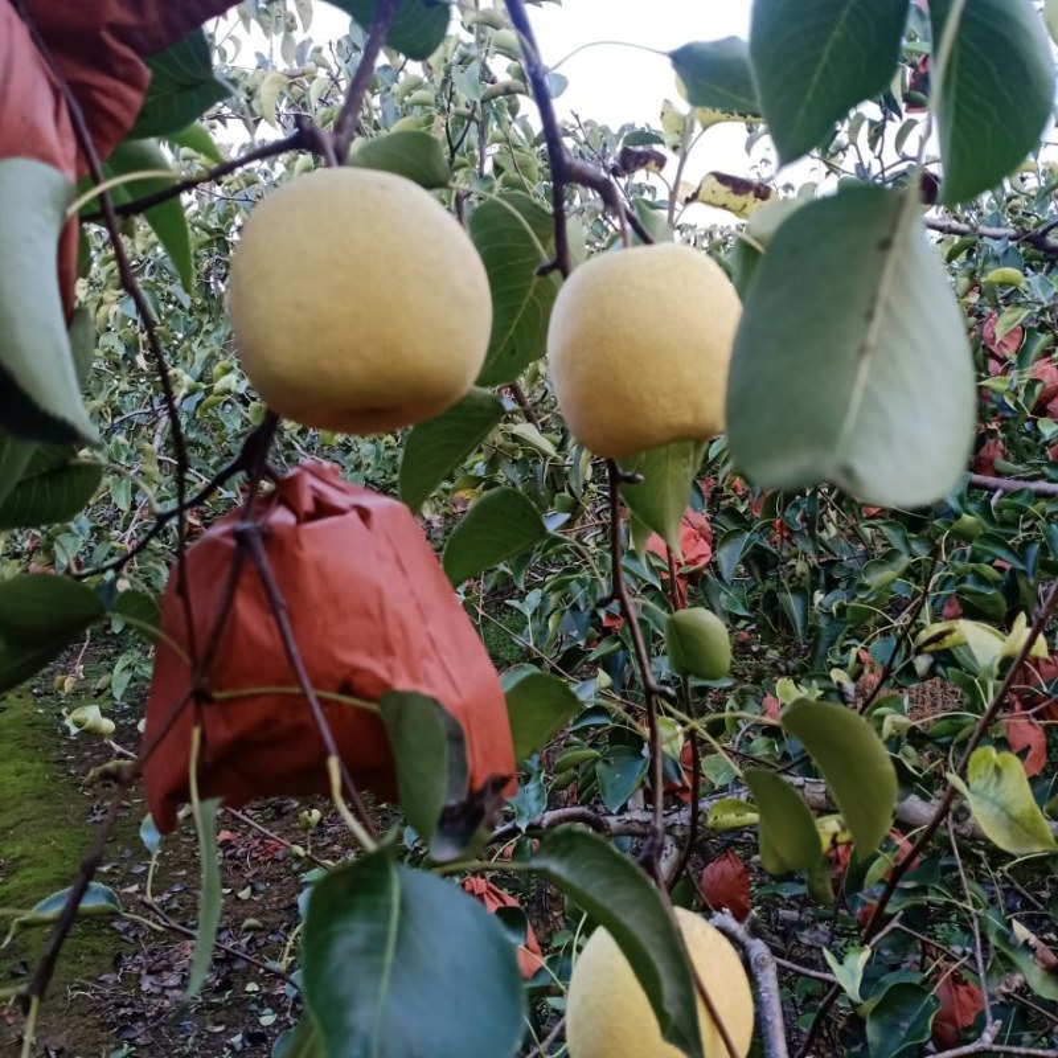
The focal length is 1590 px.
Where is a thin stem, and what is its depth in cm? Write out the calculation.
Location: (642, 665)
Endpoints: (610, 459), (661, 884)
Size in the image = √((661 − 610)² + (884 − 459)²) = 428 px
Actual size ≈ 18.1 cm
Depth = focal length × actual size / size in the image = 1590 × 18.1 / 428 = 67.2 cm
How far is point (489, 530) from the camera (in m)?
0.79
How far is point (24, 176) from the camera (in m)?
0.49
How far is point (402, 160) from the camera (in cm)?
68.4
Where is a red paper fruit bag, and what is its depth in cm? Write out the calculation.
Location: (340, 646)
Endpoints: (144, 767), (443, 577)
Size in the image = √((443 − 144)² + (767 − 577)²) = 354 px
Actual size ≈ 13.2 cm
Depth = focal length × actual size / size in the image = 1590 × 13.2 / 354 = 59.3 cm
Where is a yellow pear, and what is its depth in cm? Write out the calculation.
Location: (357, 303)
Endpoints: (275, 192), (439, 411)
Size in the image = √((439 − 275)² + (411 − 192)²) = 274 px
Actual size ≈ 9.2 cm
Depth = focal length × actual size / size in the image = 1590 × 9.2 / 274 = 53.4 cm
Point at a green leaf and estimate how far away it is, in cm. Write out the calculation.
Location: (852, 359)
Endpoints: (847, 189), (860, 499)
Size in the image = √((860 − 847)² + (499 − 189)²) = 310 px
Actual size ≈ 8.5 cm
Depth = focal length × actual size / size in the image = 1590 × 8.5 / 310 = 43.6 cm
